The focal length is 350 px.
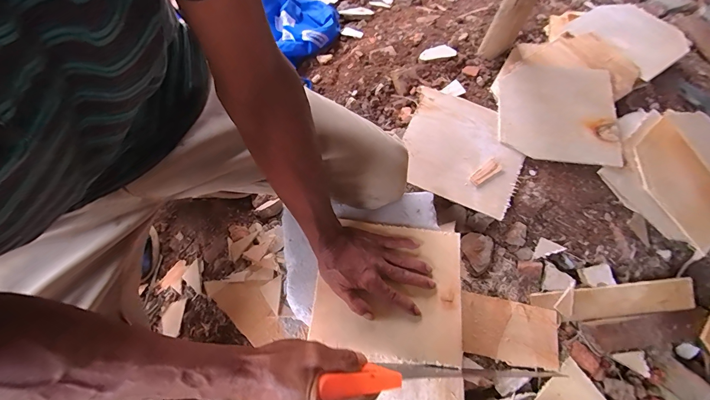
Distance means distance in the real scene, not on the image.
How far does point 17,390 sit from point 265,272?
1.222 ft

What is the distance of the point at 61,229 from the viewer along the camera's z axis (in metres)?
0.403

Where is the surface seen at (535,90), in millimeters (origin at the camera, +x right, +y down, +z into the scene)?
(374, -225, 716)

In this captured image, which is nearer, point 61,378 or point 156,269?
point 61,378

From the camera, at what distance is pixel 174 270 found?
64.5 centimetres

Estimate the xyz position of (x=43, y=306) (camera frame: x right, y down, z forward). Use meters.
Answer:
(-0.261, 0.089, 0.290)

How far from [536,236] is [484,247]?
0.336ft

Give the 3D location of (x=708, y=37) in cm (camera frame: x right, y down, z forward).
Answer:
(87.8, -40.3, 86.1)

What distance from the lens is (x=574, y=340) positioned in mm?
595

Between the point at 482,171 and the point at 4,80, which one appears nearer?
the point at 4,80

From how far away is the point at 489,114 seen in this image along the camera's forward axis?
70.1 cm

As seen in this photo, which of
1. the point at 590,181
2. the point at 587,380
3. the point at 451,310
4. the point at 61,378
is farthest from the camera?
the point at 590,181

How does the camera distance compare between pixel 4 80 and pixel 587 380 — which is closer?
pixel 4 80

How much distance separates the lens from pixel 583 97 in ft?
2.271

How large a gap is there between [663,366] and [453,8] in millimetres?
991

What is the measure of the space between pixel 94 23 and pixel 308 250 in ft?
1.277

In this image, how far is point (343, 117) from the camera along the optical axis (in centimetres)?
50.2

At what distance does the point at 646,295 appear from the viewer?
59.0 centimetres

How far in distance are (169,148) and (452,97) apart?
1.786 ft

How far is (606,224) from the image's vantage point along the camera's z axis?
63.7 centimetres

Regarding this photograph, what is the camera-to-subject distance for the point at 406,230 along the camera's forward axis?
54.6 cm

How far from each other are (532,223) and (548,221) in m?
0.031

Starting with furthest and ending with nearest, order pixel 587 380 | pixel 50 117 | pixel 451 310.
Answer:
pixel 587 380
pixel 451 310
pixel 50 117
